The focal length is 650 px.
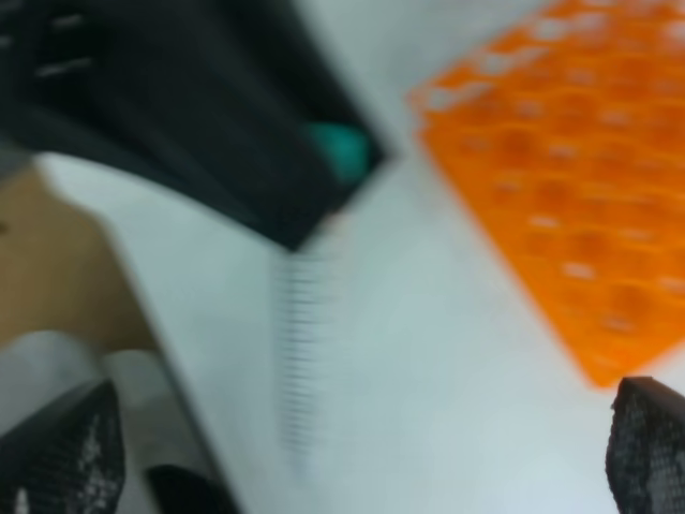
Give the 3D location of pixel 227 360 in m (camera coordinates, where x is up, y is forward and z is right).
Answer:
(-0.069, 0.436, -0.076)

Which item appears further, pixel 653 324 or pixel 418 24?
pixel 418 24

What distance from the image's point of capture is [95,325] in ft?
3.784

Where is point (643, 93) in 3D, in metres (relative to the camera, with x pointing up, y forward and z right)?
(0.091, 0.367, 0.168)

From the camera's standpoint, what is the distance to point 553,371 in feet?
1.307

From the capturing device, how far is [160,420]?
0.790 m

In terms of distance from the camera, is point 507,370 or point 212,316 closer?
point 507,370

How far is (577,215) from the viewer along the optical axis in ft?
1.187

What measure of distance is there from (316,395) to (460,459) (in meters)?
0.097

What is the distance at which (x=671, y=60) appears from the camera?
366 millimetres

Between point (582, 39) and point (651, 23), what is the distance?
0.038m

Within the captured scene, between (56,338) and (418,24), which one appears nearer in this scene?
(418,24)

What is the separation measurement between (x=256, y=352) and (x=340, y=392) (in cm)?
6.2

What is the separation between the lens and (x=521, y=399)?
398mm

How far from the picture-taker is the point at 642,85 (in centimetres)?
36.7

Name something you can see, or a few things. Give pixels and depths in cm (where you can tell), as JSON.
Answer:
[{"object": "rack", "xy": [557, 181], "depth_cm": 36.4}, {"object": "tube", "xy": [301, 354]}]

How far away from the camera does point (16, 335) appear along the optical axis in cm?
117.4

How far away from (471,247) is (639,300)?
109 millimetres
